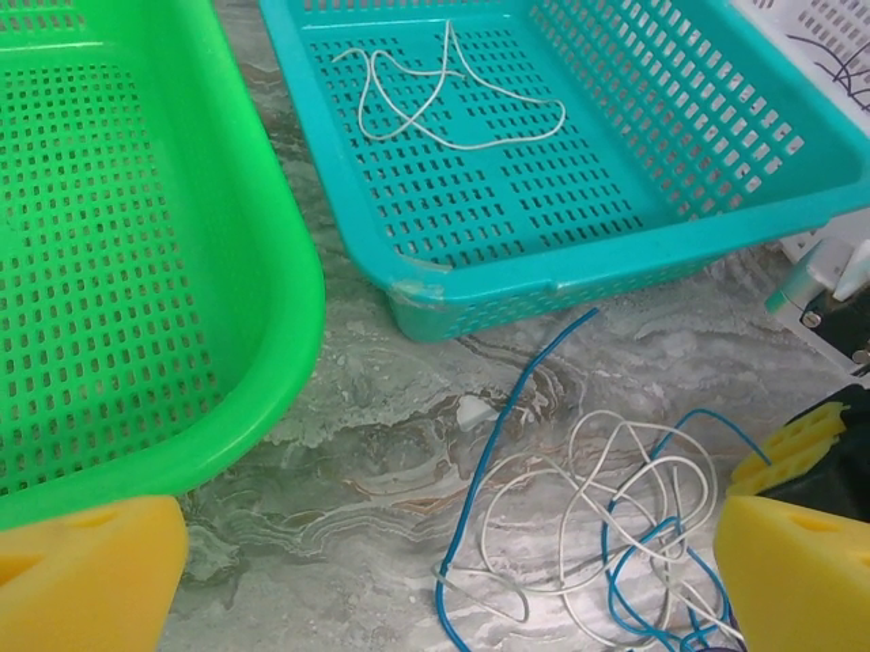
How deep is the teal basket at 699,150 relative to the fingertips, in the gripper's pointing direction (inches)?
Approx. 10.8 inches
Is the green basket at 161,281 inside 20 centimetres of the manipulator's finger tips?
No
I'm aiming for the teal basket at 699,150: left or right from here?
Right
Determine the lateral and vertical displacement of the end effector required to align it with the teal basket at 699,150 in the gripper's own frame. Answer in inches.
Right by 6.1 inches, then up by 1.2 inches
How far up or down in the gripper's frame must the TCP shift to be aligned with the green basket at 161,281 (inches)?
Down by 0.9 inches
